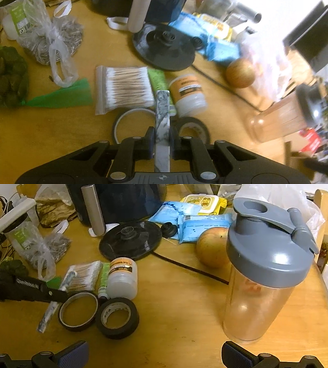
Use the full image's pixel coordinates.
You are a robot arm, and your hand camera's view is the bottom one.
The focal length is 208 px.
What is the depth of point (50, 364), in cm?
7.7
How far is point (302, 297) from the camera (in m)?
0.297
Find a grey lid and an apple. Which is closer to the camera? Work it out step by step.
Grey lid: at (264, 272), depth: about 14.5 cm
Apple: at (213, 249), depth: about 33.4 cm
Depths: 14.5 < 33.4
Answer: grey lid
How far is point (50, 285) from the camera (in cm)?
41.8
